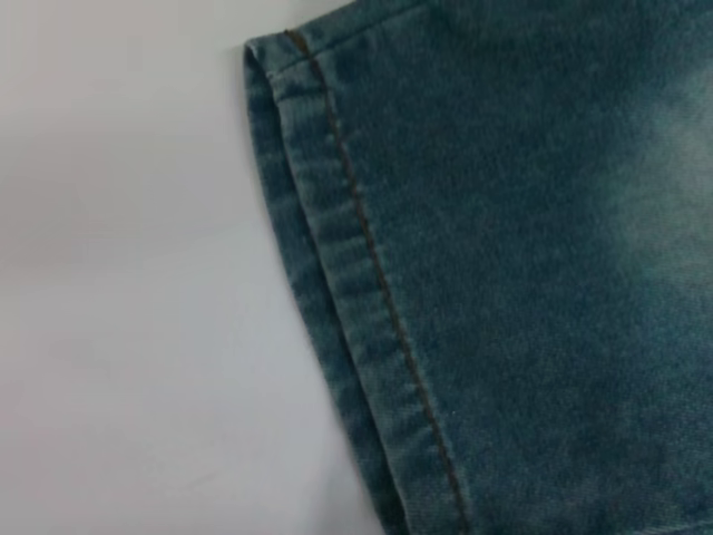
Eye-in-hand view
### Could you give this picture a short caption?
Close-up of a stitched denim hem

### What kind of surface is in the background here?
It is a plain, pale surface that looks whitish-grey.

### The surface at x=27, y=161 to the hems @ x=353, y=290, how far? In centimeters, please.
11.7 centimeters

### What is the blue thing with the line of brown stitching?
It looks like the leg end of a denim garment, such as jeans or shorts.

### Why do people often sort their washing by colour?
Sorting helps stop dye from dark clothes staining lighter ones.

